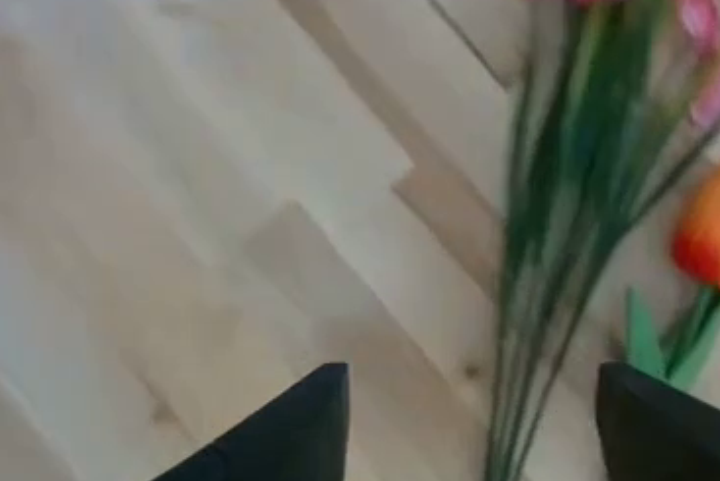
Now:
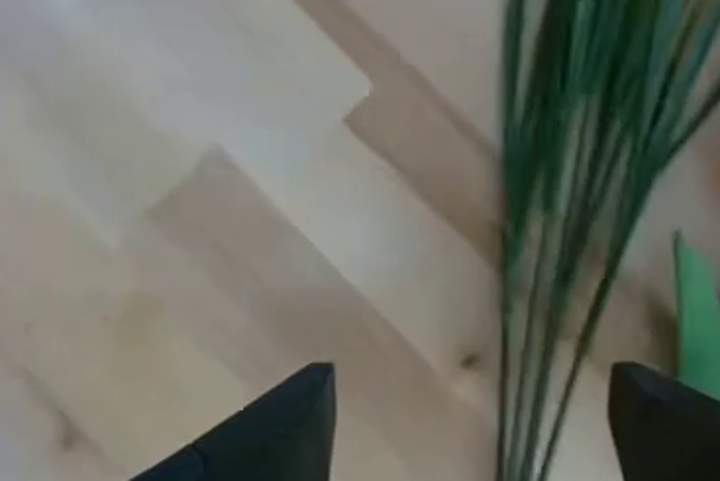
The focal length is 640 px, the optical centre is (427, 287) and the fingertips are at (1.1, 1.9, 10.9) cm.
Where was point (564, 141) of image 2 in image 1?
[551, 214]
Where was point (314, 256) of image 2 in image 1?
[361, 286]
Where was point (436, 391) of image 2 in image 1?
[445, 393]
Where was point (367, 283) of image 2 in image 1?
[399, 309]
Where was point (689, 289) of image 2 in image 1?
[636, 328]
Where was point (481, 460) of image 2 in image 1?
[474, 447]
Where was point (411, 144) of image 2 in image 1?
[439, 208]
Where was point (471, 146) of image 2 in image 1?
[483, 212]
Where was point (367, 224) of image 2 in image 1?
[403, 265]
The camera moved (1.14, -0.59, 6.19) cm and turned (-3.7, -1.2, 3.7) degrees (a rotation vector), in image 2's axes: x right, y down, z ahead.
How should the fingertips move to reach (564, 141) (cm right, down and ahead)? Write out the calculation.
Same point in image 1: (551, 214)
Lens distortion: small
With the camera's turn undone = (551, 214) rotated by (3.7, 1.2, -3.7) degrees = (560, 163)
Disparity in y = 163 − 141 = 22 px
Pixels from centre = 163 − 287 = -124 px
Depth = (focal length × move down − pixels from centre × move ahead) / disparity = (640 × (-0.59) − (-124) × 6.19) / 22 = (-377.6 − (-767.56)) / 22 = 389.96 / 22 = 17.7 cm
Right of the camera = (x − centre x) × depth / focal length = (564 − 427) × 17.7 / 640 = 3.8 cm
Down from the camera = (y − centre y) × depth / focal length = (141 − 287) × 17.7 / 640 = -4.0 cm
From the fingertips = (right, down, depth) − fingertips = (3.8, -4.0, 17.7) − (1.1, 1.9, 10.9) = (2.7, -5.9, 6.8) cm
Would the fingertips close on that exact spot? no
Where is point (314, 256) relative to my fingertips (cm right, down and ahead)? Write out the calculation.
Same point in image 1: (361, 286)
Lens distortion: small
With the camera's turn undone = (361, 286) rotated by (3.7, 1.2, -3.7) degrees = (373, 249)
Disparity in x = 373 − 314 = 59 px
Pixels from centre = 373 − 427 = -54 px
Depth = (focal length × move right − pixels from centre × move ahead) / disparity = (640 × 1.14 − (-54) × 6.19) / 59 = (729.6 − (-334.26)) / 59 = 1063.86 / 59 = 18.0 cm
Right of the camera = (x − centre x) × depth / focal length = (314 − 427) × 18.0 / 640 = -3.2 cm
Down from the camera = (y − centre y) × depth / focal length = (256 − 287) × 18.0 / 640 = -0.9 cm
From the fingertips = (right, down, depth) − fingertips = (-3.2, -0.9, 18.0) − (1.1, 1.9, 10.9) = (-4.3, -2.8, 7.1) cm
Would the fingertips close on that exact spot? no
